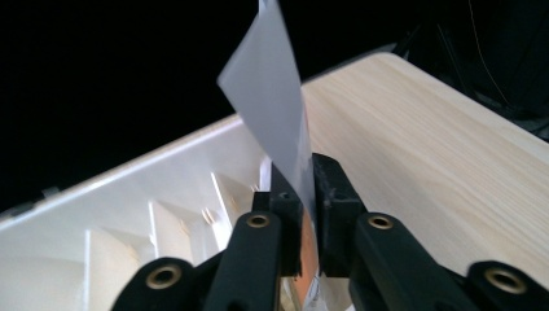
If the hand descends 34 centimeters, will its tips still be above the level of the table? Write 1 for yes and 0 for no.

0

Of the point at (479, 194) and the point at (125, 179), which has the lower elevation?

the point at (479, 194)

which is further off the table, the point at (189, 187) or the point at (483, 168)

the point at (189, 187)

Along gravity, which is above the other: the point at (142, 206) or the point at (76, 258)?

the point at (142, 206)

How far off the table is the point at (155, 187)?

approximately 6.9 centimeters

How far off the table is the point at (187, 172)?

approximately 6.9 centimeters

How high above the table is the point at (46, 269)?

approximately 4.3 centimeters

